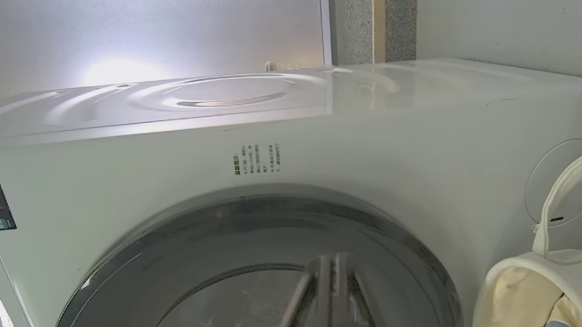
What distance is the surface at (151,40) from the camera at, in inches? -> 49.5 inches
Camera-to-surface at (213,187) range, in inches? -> 17.0 inches
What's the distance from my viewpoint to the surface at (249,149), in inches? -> 16.7 inches
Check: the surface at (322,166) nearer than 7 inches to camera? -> no
